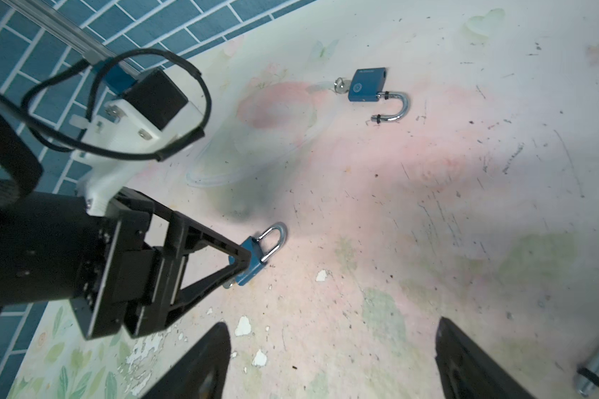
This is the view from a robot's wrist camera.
Looking at this frame, how far are the fingertips from the small blue padlock at (259, 259) in millimetres? Reply in plain English.
Around 184 mm, I'd say.
